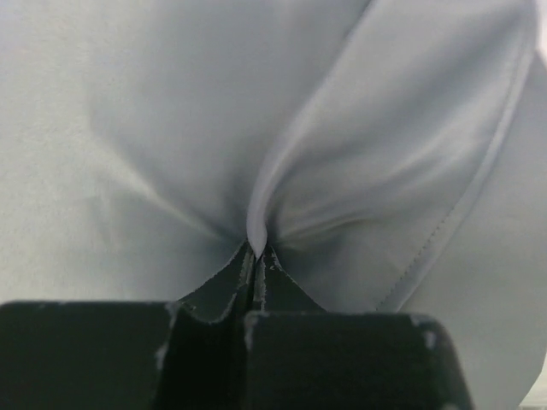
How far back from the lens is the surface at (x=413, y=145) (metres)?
0.136 metres.
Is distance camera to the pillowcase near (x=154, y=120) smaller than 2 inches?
No.
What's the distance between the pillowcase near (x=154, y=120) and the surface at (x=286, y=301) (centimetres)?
8.7 centimetres.
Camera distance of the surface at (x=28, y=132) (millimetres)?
121 millimetres.
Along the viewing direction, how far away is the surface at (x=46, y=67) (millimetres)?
119 millimetres.
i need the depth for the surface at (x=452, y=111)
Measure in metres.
0.137 metres.
